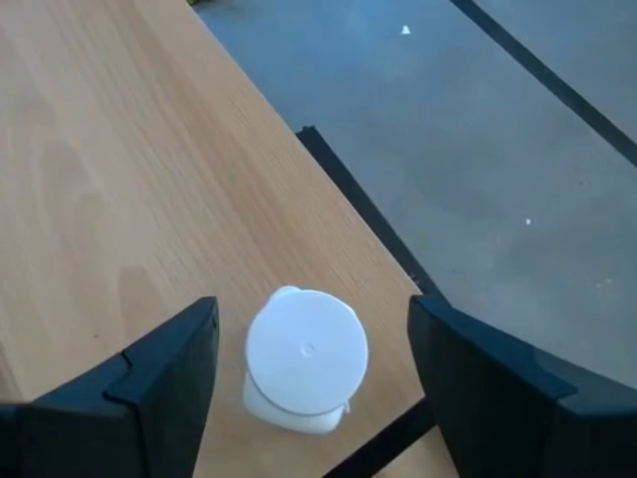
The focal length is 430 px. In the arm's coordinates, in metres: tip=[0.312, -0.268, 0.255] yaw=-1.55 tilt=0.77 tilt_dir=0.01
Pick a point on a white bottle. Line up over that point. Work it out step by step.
White bottle: at (307, 344)
Spot straight below the gripper: (311, 334)
Offset right in the image ≈ -0.001 m
Offset up in the image ≈ -0.003 m
Image right, in the arm's axes = (cos(yaw), sin(yaw)) = (cos(-1.55), sin(-1.55)) = (0.021, -1.000)
Image up, in the arm's axes = (-sin(yaw), cos(yaw)) = (1.000, 0.021)
Move = offset right × image right + offset up × image up = -0.001 × (0.021, -1.000) + (-0.003) × (1.000, 0.021) = (-0.003, 0.001) m
Goal = tip + move = (0.312, -0.268) + (-0.003, 0.001) = (0.309, -0.267) m
Distance to move = √((-0.003)² + 0.001²) = 0.003 m
Lined up to begin with (within 0.02 m)? 0.003 < 0.02, so yes
